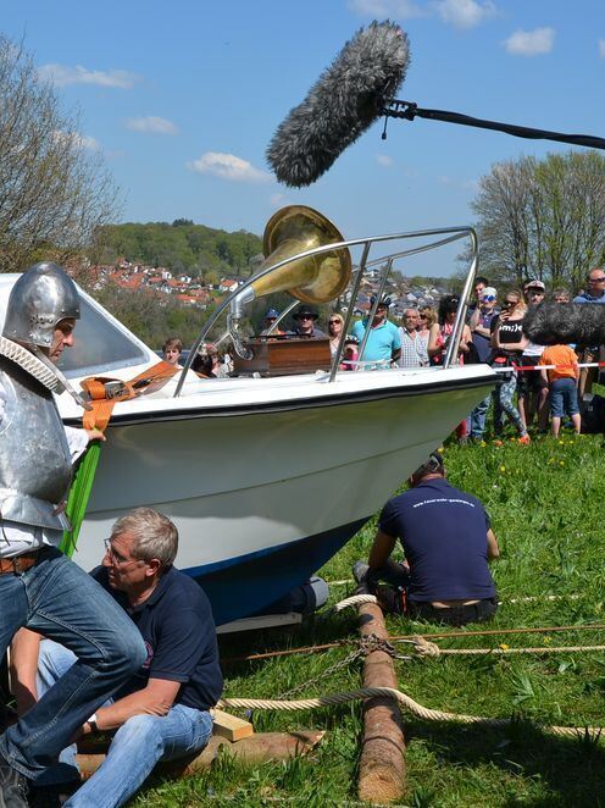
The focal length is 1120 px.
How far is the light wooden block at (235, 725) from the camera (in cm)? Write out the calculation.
Edges: (213, 717), (254, 733)
Actual size ≈ 17.9 cm
Size in the image = √((254 − 213)² + (733 − 717)²) = 44 px
Depth = focal length × actual size ÷ size in the image = 1120 × 17.9 ÷ 44 = 455.6 cm
